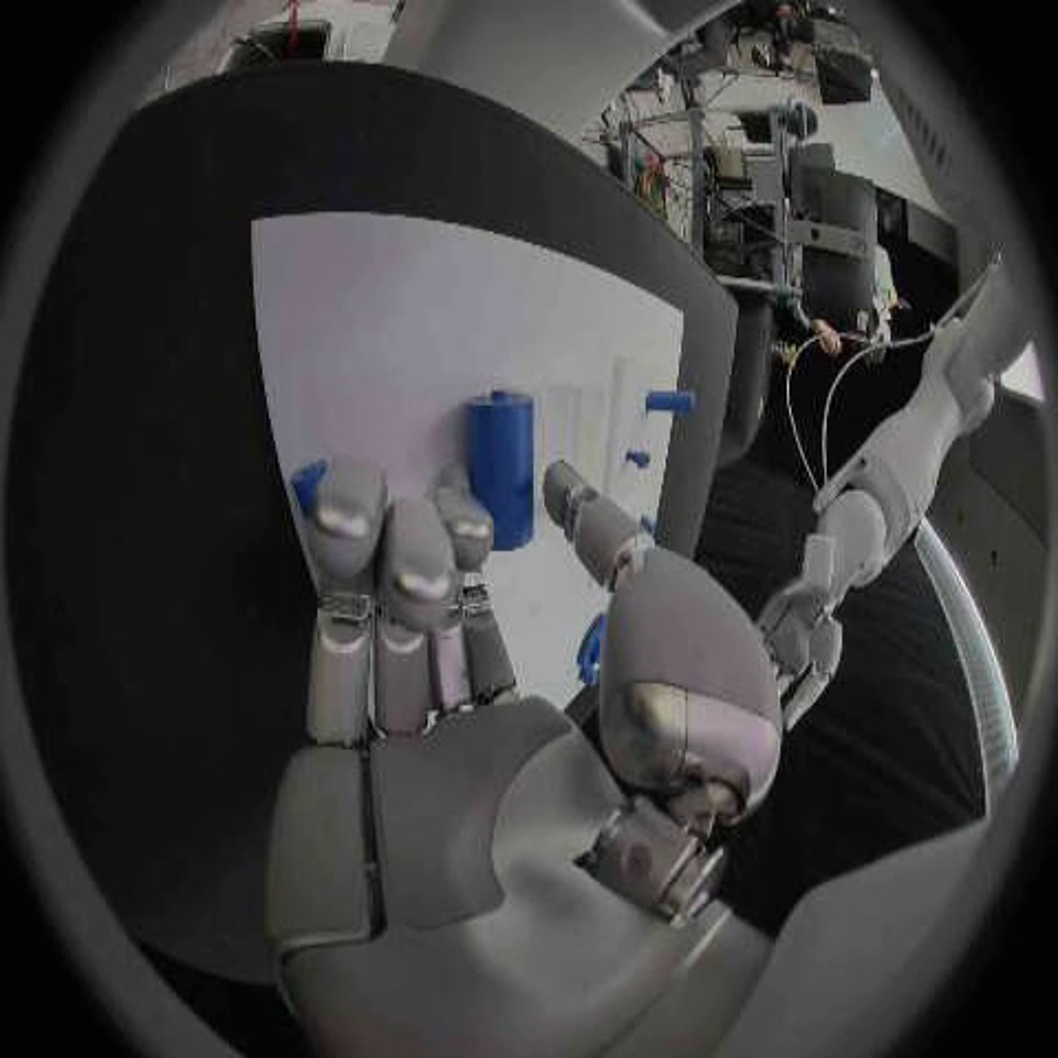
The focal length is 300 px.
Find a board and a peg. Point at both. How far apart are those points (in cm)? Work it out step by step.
Board: at (422, 309), depth ≈ 11.1 cm
Peg: at (501, 463), depth ≈ 13.2 cm
Gap across the image ≈ 6.3 cm
Depth gap = 13.2 - 11.1 = 2.1 cm
Straight-line distance = √(gap across the image² + depth gap²) = √(6.3² + 2.1²) = 6.6 cm
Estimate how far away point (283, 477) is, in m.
0.09
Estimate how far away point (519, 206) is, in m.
0.12
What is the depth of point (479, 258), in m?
0.12
